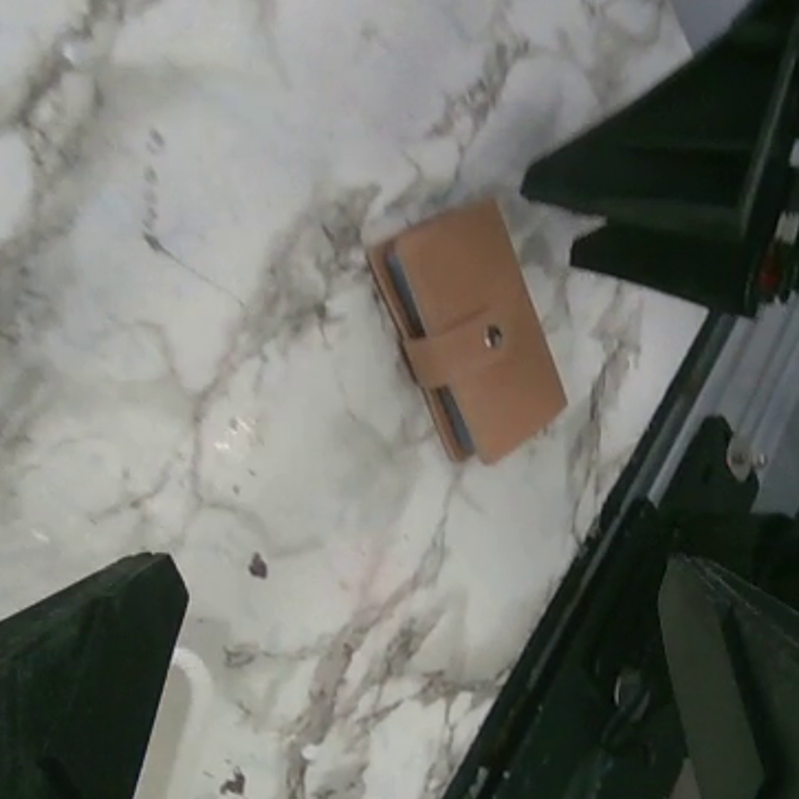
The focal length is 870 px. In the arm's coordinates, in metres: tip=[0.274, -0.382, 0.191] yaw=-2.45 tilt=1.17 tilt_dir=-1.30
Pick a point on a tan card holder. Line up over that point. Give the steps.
Tan card holder: at (452, 282)
Where the gripper would land: (60, 577)
Offset right in the image ≈ 0.141 m
Offset up in the image ≈ 0.122 m
Image right, in the arm's axes = (cos(yaw), sin(yaw)) = (cos(-2.45), sin(-2.45)) = (-0.770, -0.638)
Image up, in the arm's axes = (-sin(yaw), cos(yaw)) = (0.638, -0.770)
Move = offset right × image right + offset up × image up = 0.141 × (-0.770, -0.638) + 0.122 × (0.638, -0.770) = (-0.031, -0.184) m
Goal = tip + move = (0.274, -0.382) + (-0.031, -0.184) = (0.243, -0.566) m
Distance to move = √((-0.031)² + (-0.184)²) = 0.187 m
Lined up to begin with (within 0.02 m)? 0.187 ≥ 0.02, so no
